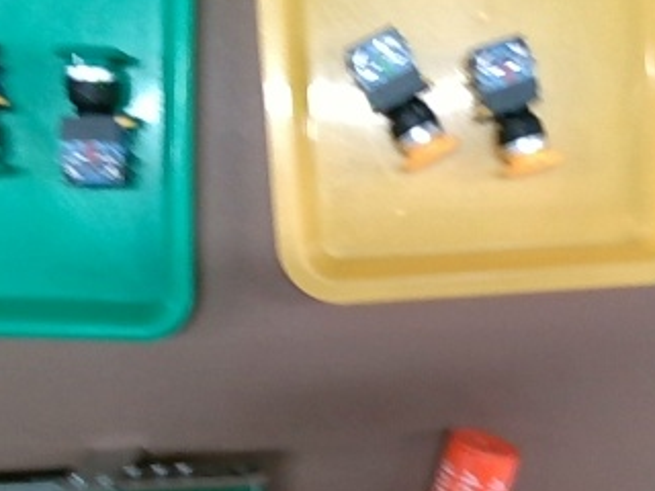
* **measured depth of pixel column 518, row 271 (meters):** 0.484
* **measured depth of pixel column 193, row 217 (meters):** 0.505
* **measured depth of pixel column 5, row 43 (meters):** 0.501
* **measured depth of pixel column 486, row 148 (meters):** 0.497
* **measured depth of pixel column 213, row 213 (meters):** 0.507
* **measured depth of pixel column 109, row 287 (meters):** 0.512
